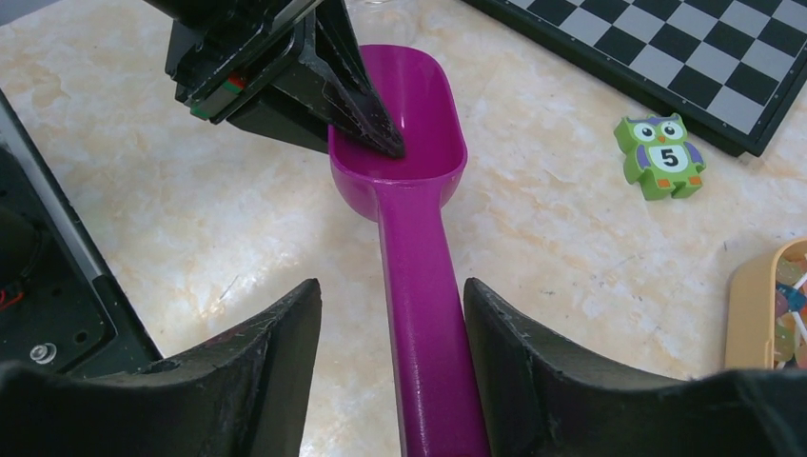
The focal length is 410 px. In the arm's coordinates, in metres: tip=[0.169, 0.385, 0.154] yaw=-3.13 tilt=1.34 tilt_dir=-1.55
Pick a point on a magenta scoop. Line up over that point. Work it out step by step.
Magenta scoop: pixel (409, 105)
Where the gripper would land: (392, 288)
Error right in the picture ≈ 0.006 m
Error up in the picture ≈ 0.113 m
Picture right, in the arm's axes = (cos(yaw), sin(yaw)) = (cos(-3.13), sin(-3.13)) = (-1.000, -0.012)
Picture up, in the arm's axes = (-sin(yaw), cos(yaw)) = (0.012, -1.000)
Move = error right × picture right + error up × picture up = 0.006 × (-1.000, -0.012) + 0.113 × (0.012, -1.000) = (-0.005, -0.113) m
Target = tip + move = (0.169, 0.385) + (-0.005, -0.113) = (0.164, 0.272) m
Distance to move = √((-0.005)² + (-0.113)²) = 0.113 m
Lined up before the move (within 0.02 m)? 0.113 ≥ 0.02, so no
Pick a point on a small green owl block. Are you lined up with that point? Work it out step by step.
Small green owl block: pixel (663, 157)
Where the gripper would land: (392, 288)
Error right in the picture ≈ 0.207 m
Error up in the picture ≈ 0.148 m
Picture right, in the arm's axes = (cos(yaw), sin(yaw)) = (cos(-3.13), sin(-3.13)) = (-1.000, -0.012)
Picture up, in the arm's axes = (-sin(yaw), cos(yaw)) = (0.012, -1.000)
Move = error right × picture right + error up × picture up = 0.207 × (-1.000, -0.012) + 0.148 × (0.012, -1.000) = (-0.205, -0.150) m
Target = tip + move = (0.169, 0.385) + (-0.205, -0.150) = (-0.036, 0.235) m
Distance to move = √((-0.205)² + (-0.150)²) = 0.254 m
Lined up (within 0.02 m)? 0.254 ≥ 0.02, so no
